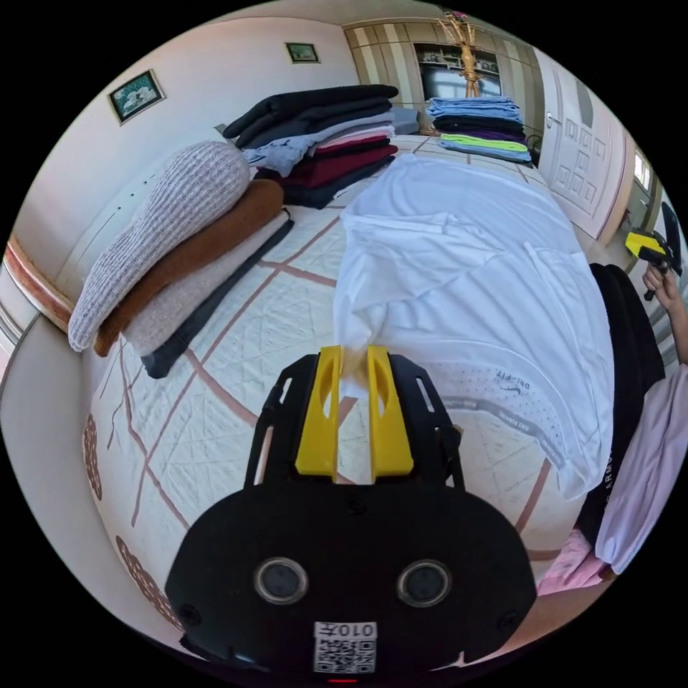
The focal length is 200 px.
how far away is pixel (277, 234) from the camera in this shot
Report lengths in centimetres. Answer in a sentence.
Answer:
From the viewpoint of this photo, pixel (277, 234) is 38.3 centimetres away.
What is the depth value of pixel (327, 265), in centimetres? Answer in a sentence.
Answer:
Pixel (327, 265) appears at a camera distance of 32.3 centimetres.
Looking at this photo, what's the depth of pixel (309, 226), in centimetres? Answer in a sentence.
Answer:
Measured from the camera, pixel (309, 226) is 40.1 centimetres away.
distance from camera to pixel (496, 481), in centimetres? Answer in a sentence.
Answer:
As far as I can tell, pixel (496, 481) is 14.3 centimetres from the camera.
